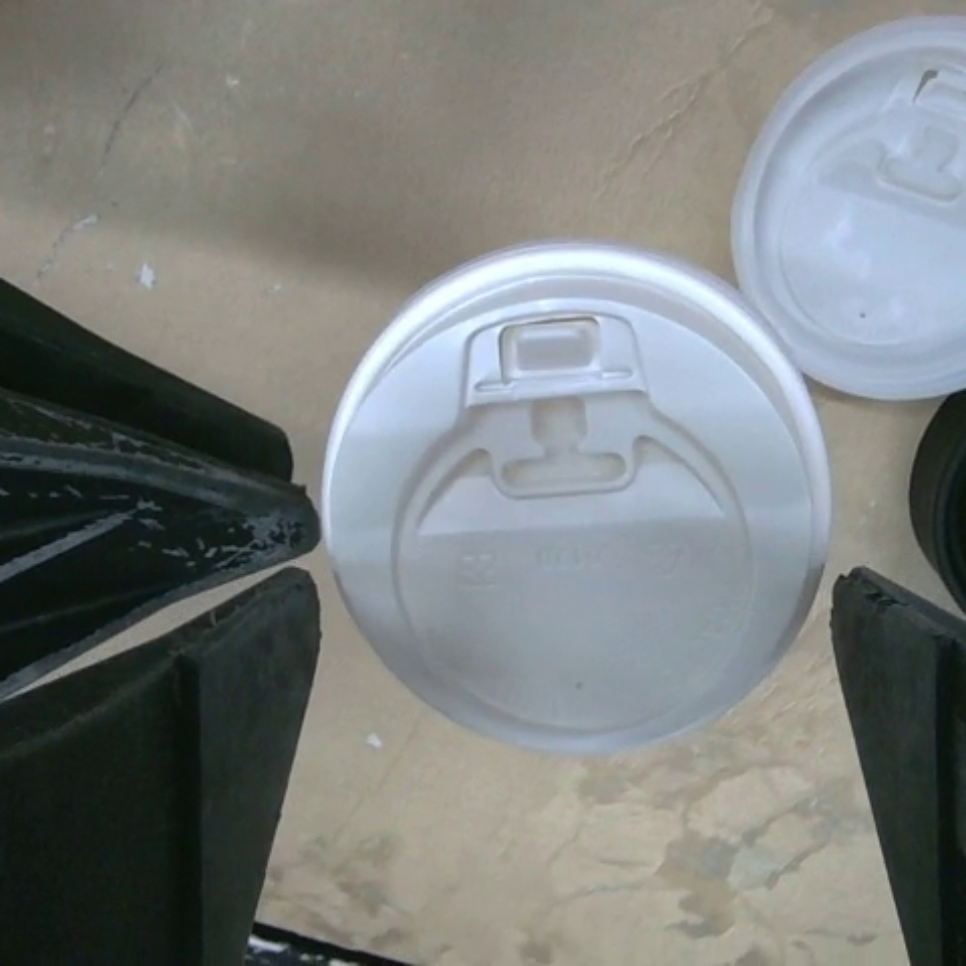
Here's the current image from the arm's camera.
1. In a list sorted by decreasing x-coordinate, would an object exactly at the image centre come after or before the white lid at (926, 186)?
after
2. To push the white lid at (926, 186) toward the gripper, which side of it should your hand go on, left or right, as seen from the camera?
right
